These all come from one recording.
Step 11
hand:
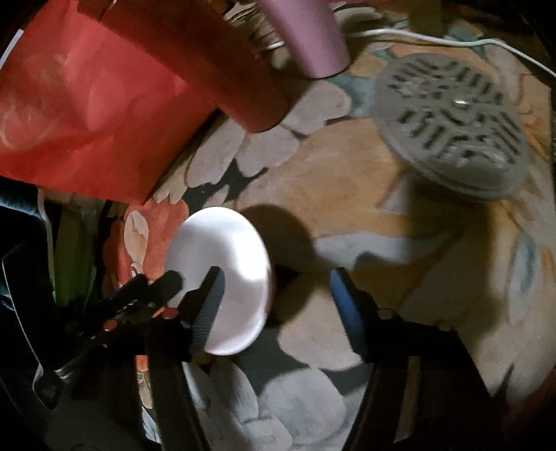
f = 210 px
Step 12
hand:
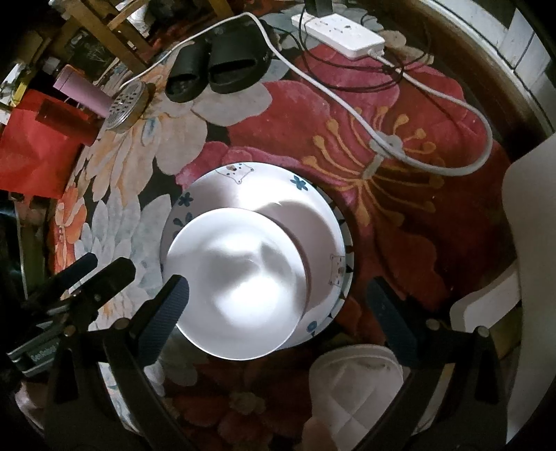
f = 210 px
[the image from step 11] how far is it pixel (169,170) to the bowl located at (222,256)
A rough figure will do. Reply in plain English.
I'd say 19 cm.

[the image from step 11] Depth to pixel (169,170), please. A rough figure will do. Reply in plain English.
Pixel (169,170) sits about 28 cm away.

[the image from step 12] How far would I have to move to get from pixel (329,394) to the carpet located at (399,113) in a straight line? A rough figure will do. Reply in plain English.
That's roughly 35 cm.

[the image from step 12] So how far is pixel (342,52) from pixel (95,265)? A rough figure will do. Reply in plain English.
Close to 46 cm.

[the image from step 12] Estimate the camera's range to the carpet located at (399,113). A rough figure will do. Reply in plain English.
The camera is 23 cm from the carpet located at (399,113).

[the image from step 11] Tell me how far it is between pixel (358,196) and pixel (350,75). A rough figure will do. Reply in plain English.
It's about 14 cm.

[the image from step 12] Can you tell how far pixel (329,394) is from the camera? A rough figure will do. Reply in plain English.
The camera is 15 cm from pixel (329,394).

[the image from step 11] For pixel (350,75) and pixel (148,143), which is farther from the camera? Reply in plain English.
It's pixel (148,143).

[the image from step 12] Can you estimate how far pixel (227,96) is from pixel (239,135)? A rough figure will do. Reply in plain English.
9 cm or so.

